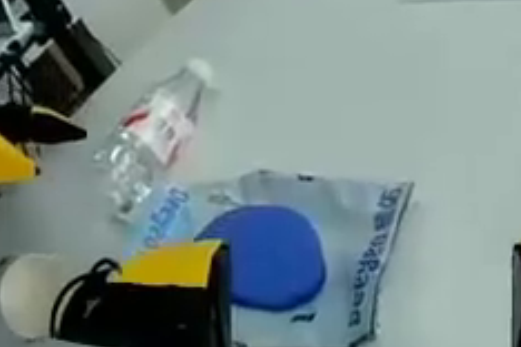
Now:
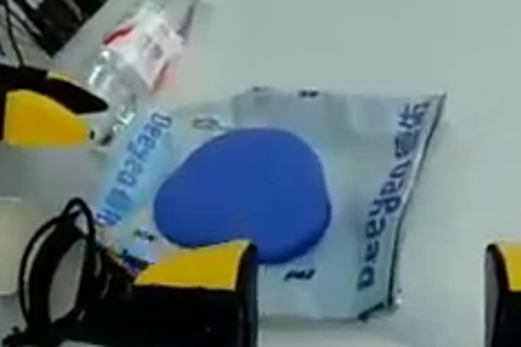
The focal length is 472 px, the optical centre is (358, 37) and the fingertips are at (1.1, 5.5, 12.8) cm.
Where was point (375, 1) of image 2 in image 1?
[360, 98]
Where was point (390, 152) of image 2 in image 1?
[371, 226]
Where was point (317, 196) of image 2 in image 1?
[314, 259]
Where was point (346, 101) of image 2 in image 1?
[337, 184]
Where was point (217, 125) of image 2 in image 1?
[229, 201]
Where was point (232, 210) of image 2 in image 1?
[243, 269]
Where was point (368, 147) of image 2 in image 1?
[355, 222]
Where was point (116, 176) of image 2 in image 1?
[142, 241]
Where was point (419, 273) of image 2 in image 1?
[395, 316]
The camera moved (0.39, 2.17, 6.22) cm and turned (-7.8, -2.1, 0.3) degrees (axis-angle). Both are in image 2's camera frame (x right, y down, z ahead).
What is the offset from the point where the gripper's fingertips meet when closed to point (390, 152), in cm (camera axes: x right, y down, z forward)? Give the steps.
Same point in image 1: (371, 226)
Lens distortion: too large to triangulate
Depth by eye: about 20.1 cm
Right of the camera = (x - centre x) * depth / focal length = (390 - 358) * 20.1 / 472 = 1.4 cm
Down from the camera = (y - centre y) * depth / focal length = (152 - 37) * 20.1 / 472 = 4.9 cm
Offset = (right, down, depth) - fingertips = (1.4, 4.9, 20.1) - (1.1, 5.5, 12.8) = (0.3, -0.6, 7.3) cm
Between the fingers? no
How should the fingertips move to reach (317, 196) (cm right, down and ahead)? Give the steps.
Same point in image 1: (314, 259)
Lens distortion: too large to triangulate
Depth by eye: about 20.0 cm
Right of the camera: about -1.8 cm
Down from the camera: about 7.1 cm
Offset = (right, down, depth) - fingertips = (-1.8, 7.1, 20.0) - (1.1, 5.5, 12.8) = (-2.9, 1.6, 7.2) cm
Between the fingers? no
